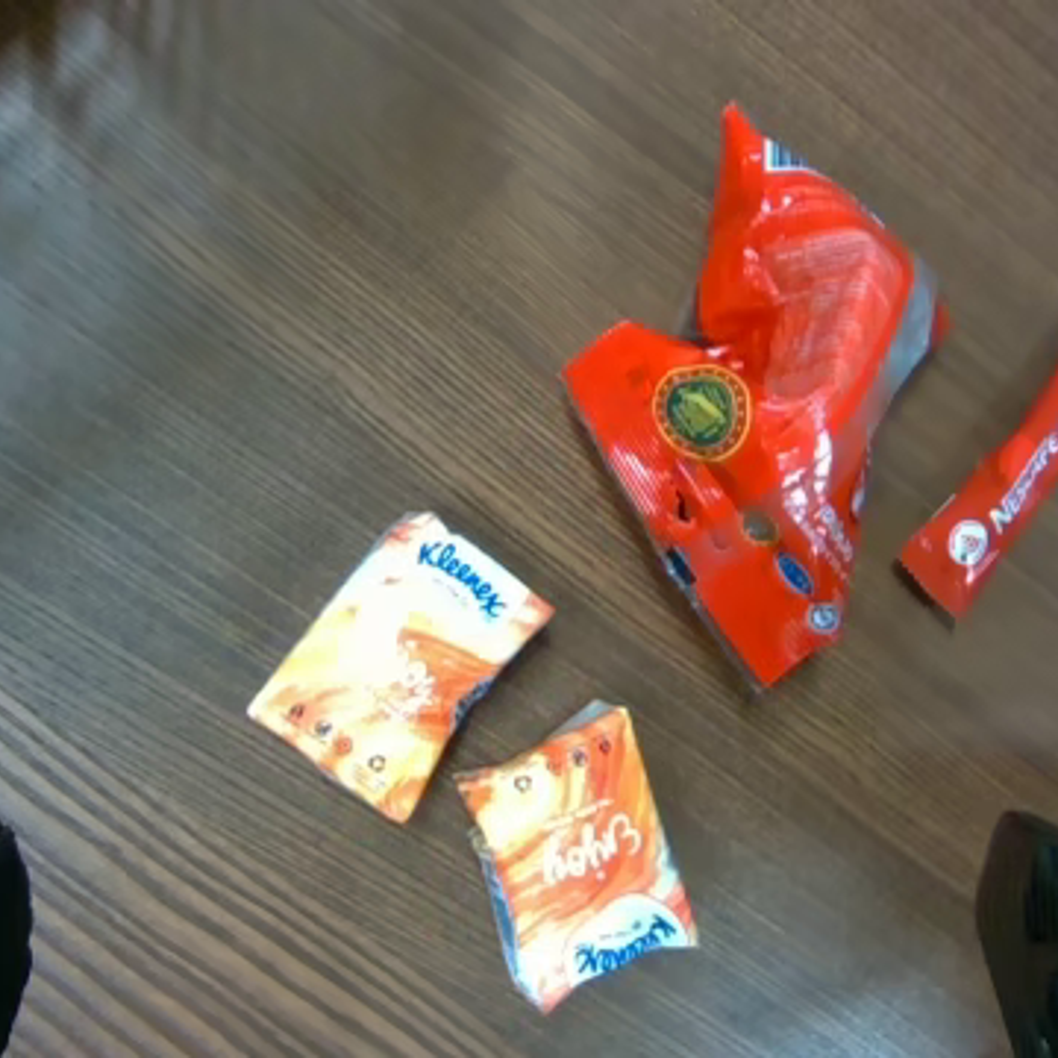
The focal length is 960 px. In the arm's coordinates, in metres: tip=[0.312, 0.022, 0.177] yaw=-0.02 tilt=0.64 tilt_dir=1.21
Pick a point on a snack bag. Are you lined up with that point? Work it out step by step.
Snack bag: at (427, 621)
Where the gripper would land, going straight down: (352, 743)
Gap right in the picture ≈ 0.019 m
Gap up in the picture ≈ 0.032 m
Picture right, in the arm's axes = (cos(yaw), sin(yaw)) = (cos(-0.02), sin(-0.02)) = (1.000, -0.020)
Picture up, in the arm's axes = (-sin(yaw), cos(yaw)) = (0.020, 1.000)
Move = gap right * picture right + gap up * picture up = 0.019 * (1.000, -0.020) + 0.032 * (0.020, 1.000) = (0.020, 0.032) m
Target = tip + move = (0.312, 0.022) + (0.020, 0.032) = (0.332, 0.054) m
Length of the move = sqrt(0.020^2 + 0.032^2) = 0.038 m
Lined up (within 0.02 m)? 0.038 >= 0.02, so no
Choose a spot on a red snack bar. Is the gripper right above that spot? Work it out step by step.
Red snack bar: at (956, 548)
Where the gripper would land, going straight down: (352, 743)
Gap right in the picture ≈ 0.203 m
Gap up in the picture ≈ 0.061 m
Picture right, in the arm's axes = (cos(yaw), sin(yaw)) = (cos(-0.02), sin(-0.02)) = (1.000, -0.020)
Picture up, in the arm's axes = (-sin(yaw), cos(yaw)) = (0.020, 1.000)
Move = gap right * picture right + gap up * picture up = 0.203 * (1.000, -0.020) + 0.061 * (0.020, 1.000) = (0.204, 0.057) m
Target = tip + move = (0.312, 0.022) + (0.204, 0.057) = (0.516, 0.079) m
Length of the move = sqrt(0.204^2 + 0.057^2) = 0.212 m
Lined up (within 0.02 m)? 0.212 >= 0.02, so no
